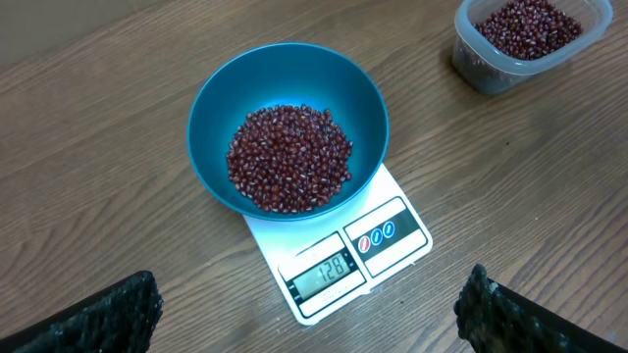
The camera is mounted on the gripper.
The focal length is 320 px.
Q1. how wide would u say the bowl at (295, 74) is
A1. roughly 16.7 centimeters

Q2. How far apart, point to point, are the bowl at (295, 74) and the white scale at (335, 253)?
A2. roughly 18.2 centimeters

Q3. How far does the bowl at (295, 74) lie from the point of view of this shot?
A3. roughly 32.0 centimeters

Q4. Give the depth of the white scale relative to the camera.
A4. roughly 30.7 centimeters

